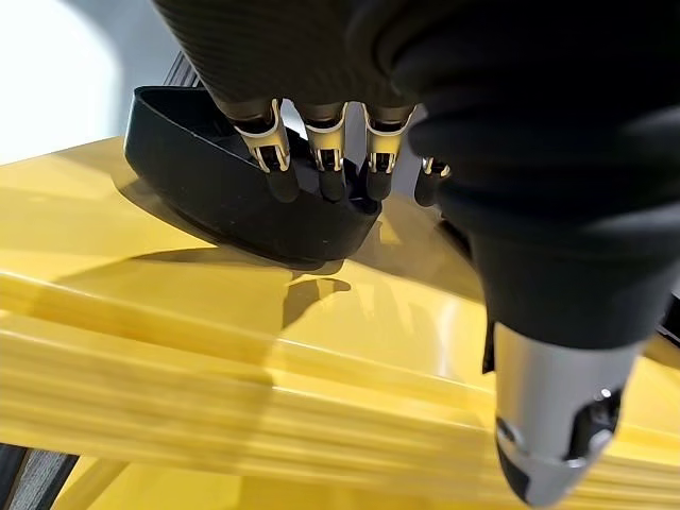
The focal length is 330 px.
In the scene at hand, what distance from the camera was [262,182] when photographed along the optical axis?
0.165 m

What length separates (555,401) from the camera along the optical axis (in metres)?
0.064

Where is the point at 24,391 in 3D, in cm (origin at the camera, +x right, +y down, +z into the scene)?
(-8.7, 3.2, 8.9)

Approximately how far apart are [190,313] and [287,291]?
53 mm

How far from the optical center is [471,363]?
0.526 feet

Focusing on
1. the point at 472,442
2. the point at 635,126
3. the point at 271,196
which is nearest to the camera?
the point at 635,126

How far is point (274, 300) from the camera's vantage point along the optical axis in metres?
0.143

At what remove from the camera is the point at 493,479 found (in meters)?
0.135

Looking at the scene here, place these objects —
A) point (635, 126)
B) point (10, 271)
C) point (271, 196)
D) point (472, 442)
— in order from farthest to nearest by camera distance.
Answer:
point (271, 196) > point (472, 442) > point (10, 271) > point (635, 126)

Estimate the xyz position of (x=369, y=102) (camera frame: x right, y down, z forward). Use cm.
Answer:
(0.6, -4.7, 9.0)

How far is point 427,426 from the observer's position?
4.70 inches

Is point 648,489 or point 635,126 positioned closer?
point 635,126

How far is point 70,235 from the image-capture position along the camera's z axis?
0.118m

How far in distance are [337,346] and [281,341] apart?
0.074 ft

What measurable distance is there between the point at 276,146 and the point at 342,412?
0.108 meters

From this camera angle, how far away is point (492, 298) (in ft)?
0.213

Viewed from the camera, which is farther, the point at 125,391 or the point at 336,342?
the point at 336,342

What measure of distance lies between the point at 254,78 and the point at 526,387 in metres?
0.093

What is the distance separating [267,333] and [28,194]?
108 mm

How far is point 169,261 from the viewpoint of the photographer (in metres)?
0.131

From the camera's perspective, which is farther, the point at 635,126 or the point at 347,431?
the point at 347,431

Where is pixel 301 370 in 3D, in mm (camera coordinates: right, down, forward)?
(-16, 34, 117)

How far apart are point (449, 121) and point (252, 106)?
0.254ft
